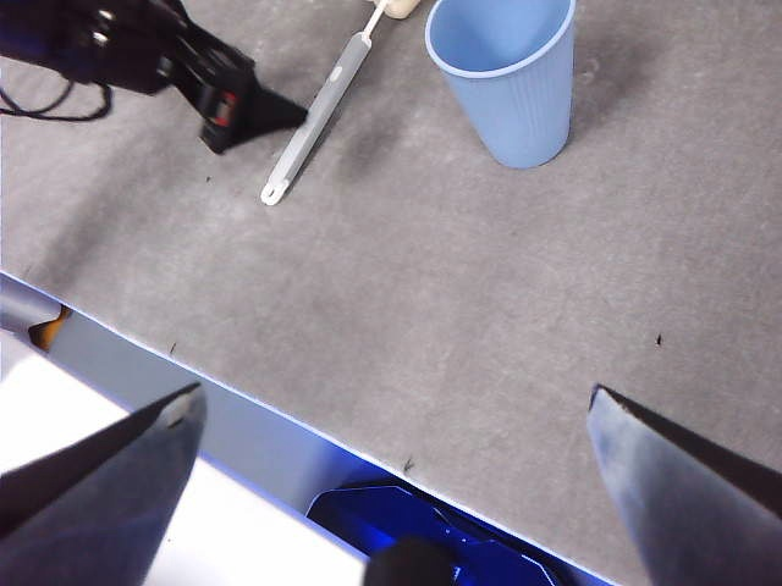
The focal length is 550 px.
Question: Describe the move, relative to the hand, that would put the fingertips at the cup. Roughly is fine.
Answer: right by 7 cm, up by 9 cm and forward by 27 cm

